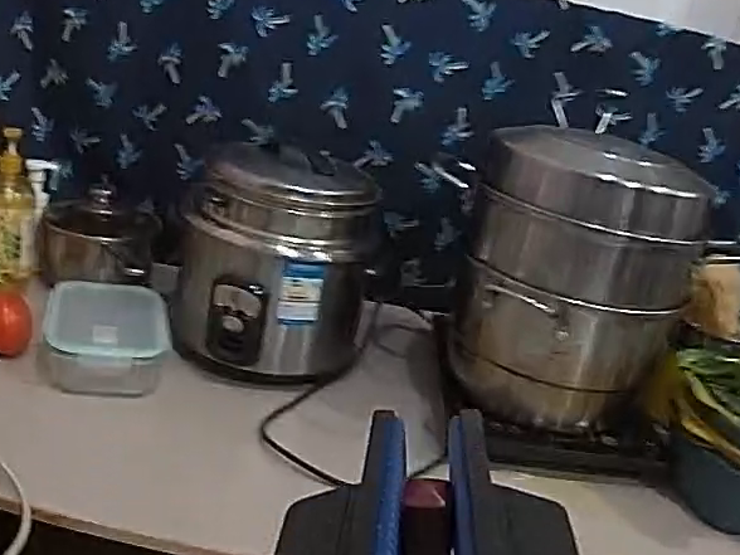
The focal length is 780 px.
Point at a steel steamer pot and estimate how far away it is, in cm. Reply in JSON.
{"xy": [588, 244], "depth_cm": 80.9}
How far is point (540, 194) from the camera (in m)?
0.824
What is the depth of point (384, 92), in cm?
111.9
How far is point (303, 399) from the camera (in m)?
0.920
